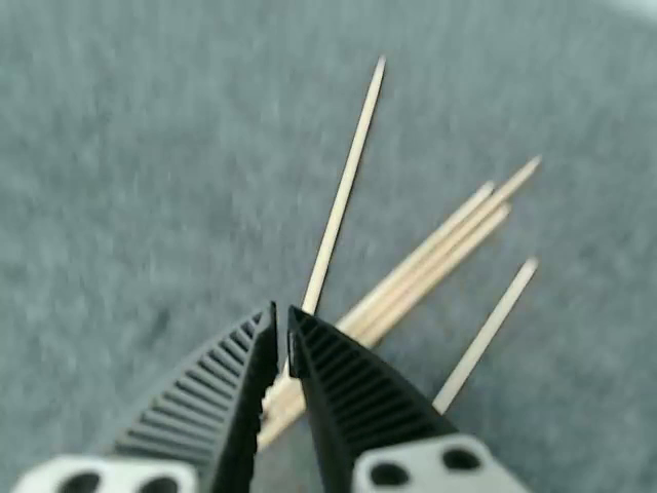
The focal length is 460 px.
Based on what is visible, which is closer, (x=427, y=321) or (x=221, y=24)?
(x=427, y=321)

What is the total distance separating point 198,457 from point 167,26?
0.877ft

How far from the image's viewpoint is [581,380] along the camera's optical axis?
20.2 cm

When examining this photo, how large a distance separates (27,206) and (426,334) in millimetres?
187

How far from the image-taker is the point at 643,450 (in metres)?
0.191

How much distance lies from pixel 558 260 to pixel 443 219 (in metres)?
0.060

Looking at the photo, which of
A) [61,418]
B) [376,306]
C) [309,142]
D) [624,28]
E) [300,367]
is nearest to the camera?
[300,367]

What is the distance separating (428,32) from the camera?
301 millimetres

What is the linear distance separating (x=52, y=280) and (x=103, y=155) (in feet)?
0.219

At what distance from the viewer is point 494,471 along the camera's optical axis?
0.230 feet

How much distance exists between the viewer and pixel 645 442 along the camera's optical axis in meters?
0.193

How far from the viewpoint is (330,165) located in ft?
0.788

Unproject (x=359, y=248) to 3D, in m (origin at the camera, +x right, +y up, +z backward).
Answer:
(0.016, 0.000, -0.220)

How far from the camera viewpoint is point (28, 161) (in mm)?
220

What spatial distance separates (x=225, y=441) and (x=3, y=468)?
135mm

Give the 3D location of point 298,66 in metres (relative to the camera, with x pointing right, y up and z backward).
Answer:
(-0.017, 0.105, -0.271)

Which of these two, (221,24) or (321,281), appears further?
(221,24)

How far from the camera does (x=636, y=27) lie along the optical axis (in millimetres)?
331

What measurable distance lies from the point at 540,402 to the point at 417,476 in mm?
151

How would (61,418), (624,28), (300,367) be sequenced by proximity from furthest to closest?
(624,28), (61,418), (300,367)

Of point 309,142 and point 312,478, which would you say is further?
point 309,142

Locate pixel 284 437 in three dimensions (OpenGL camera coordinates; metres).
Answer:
(-0.016, -0.073, -0.178)

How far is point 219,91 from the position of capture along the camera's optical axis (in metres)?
0.254
